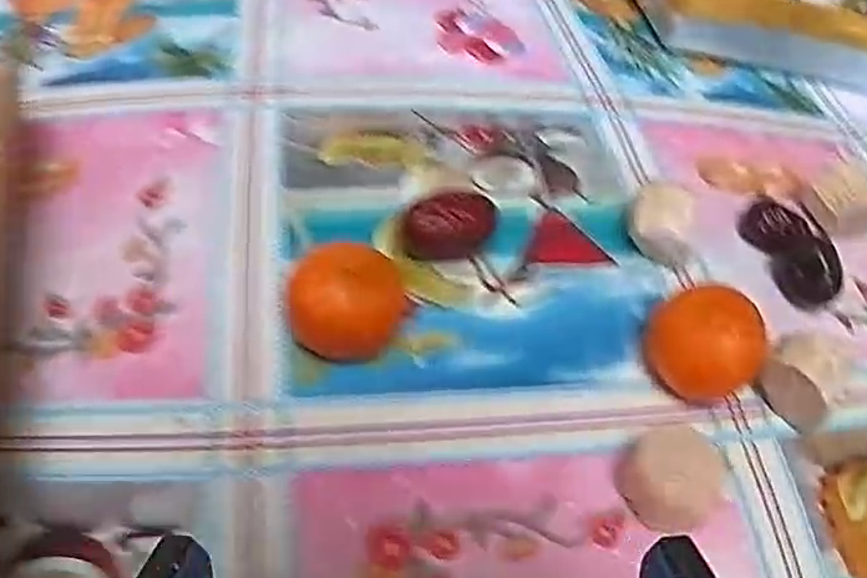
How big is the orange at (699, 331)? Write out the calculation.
Real span ~ 3.2 cm
Edges: (680, 293), (730, 392)
Span in pixels = sqrt((730 - 680)**2 + (392 - 293)**2) = 111 px
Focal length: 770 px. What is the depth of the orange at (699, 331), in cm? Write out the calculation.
Distance = focal length * real span / span in pixels = 770 * 3.2 / 111 = 22.2 cm
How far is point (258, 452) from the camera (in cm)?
19.6
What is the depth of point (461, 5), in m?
0.35
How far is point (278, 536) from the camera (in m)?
0.18
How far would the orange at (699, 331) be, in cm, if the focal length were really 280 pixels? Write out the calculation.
Distance = focal length * real span / span in pixels = 280 * 3.2 / 111 = 8.1 cm
